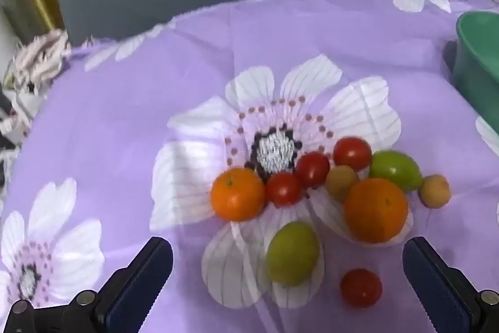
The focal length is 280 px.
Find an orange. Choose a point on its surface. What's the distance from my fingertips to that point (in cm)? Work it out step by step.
Where the fingertips would meet: at (289, 230), depth ≈ 13.1 cm
Orange: at (374, 206), depth ≈ 16.8 cm
Forward = object depth − fingertip depth = 16.8 − 13.1 = 3.7 cm
Right of the fingertips ≈ 5.4 cm
Down from the fingertips ≈ -0.4 cm
Straight-line distance = √(forward² + right² + down²) = √(3.7² + 5.4² + (-0.4)²) = 6.6 cm
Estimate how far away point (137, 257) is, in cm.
8.5
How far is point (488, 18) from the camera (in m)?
0.253
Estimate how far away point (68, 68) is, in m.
0.427
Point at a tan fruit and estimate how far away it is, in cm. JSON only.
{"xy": [434, 194], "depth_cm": 18.9}
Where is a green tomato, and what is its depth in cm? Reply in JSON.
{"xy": [392, 165], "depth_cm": 19.7}
